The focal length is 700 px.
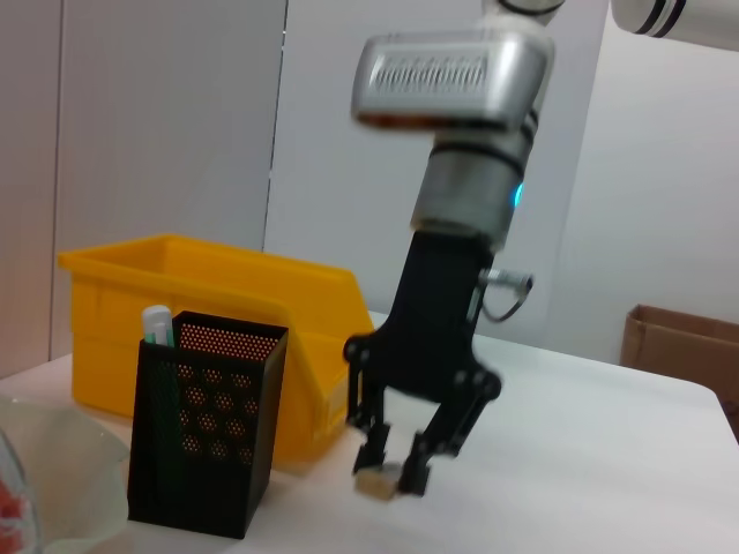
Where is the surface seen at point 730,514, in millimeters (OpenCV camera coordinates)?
(273, 174, 524)

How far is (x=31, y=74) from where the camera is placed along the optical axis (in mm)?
551

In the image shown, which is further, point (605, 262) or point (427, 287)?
point (605, 262)

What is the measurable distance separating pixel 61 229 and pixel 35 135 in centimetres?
8.5

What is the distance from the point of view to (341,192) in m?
0.961

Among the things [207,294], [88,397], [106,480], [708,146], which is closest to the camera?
[106,480]

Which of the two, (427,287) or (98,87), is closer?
(427,287)

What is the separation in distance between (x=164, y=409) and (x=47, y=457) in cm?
7.4

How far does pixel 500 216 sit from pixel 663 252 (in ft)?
8.608

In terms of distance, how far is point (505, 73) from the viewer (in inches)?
12.97

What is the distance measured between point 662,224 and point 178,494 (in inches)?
105.19

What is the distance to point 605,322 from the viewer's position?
2853 mm

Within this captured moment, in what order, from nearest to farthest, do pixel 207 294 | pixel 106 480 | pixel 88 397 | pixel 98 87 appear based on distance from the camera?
pixel 106 480 → pixel 207 294 → pixel 88 397 → pixel 98 87

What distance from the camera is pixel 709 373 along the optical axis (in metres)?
2.651

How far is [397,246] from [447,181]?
57.8 cm

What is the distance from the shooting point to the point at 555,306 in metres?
2.890

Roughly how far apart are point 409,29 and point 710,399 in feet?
1.860

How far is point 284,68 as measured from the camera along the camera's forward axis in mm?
949

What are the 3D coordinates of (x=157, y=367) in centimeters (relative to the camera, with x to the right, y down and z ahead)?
(-11.3, 4.9, 39.1)

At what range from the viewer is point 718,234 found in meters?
2.696

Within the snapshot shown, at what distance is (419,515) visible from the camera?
0.463 meters

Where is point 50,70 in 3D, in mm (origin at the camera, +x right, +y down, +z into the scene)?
(-249, -168, 569)
